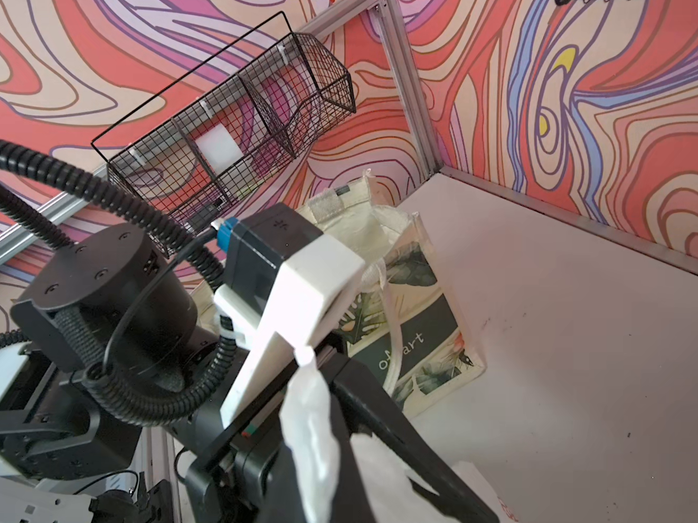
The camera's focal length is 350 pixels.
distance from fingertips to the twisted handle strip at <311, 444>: 2.1 cm
